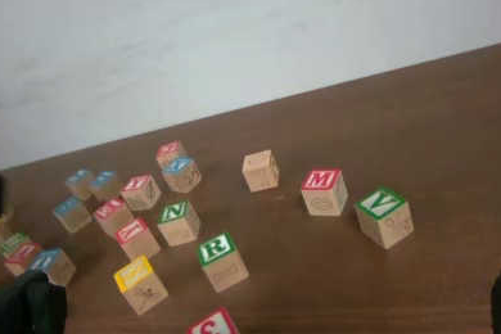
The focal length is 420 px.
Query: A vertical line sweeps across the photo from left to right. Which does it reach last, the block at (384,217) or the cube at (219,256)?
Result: the block
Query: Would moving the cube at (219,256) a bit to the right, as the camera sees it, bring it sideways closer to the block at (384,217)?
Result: yes
